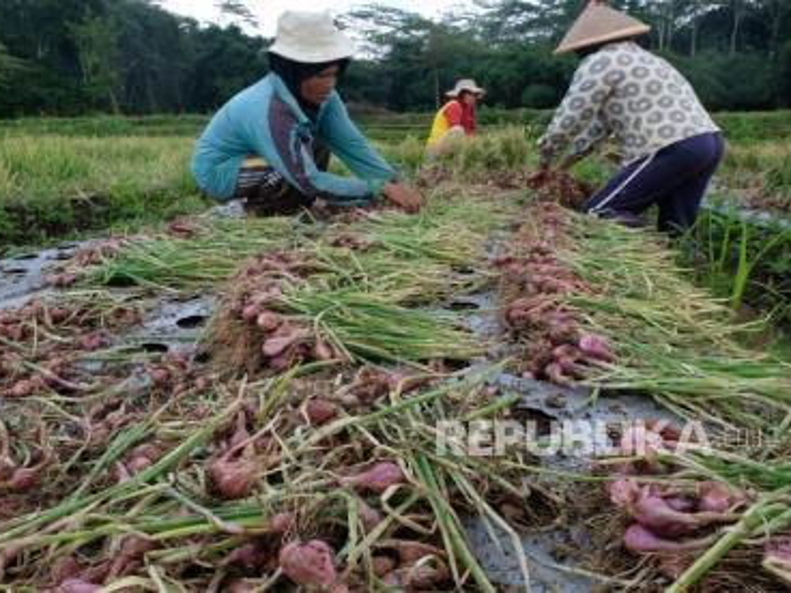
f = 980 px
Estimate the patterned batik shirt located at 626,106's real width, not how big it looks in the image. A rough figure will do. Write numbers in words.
two feet
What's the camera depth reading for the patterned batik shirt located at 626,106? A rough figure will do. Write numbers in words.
thirteen feet
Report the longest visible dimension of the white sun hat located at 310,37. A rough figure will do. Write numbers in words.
one foot
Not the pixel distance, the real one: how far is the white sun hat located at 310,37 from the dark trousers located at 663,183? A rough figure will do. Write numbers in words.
five feet
